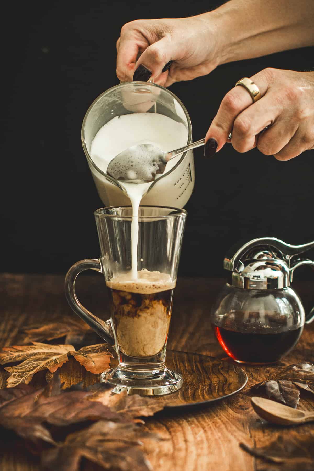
Let me know the depth of the glass mug foot. I need it in centimeters. Just the number.
57.6

Checking: how far is the spot at (x=140, y=388) from my camera right now in centimeters? Just the number.
56.4

How far is the metal spoon near (x=145, y=161) from the glass mug foot near (x=143, y=381) in centimeters? Just the number.
18.5

what is distance of the spot at (x=282, y=326) to the camera
I need it in centimeters. Just the number.
62.2

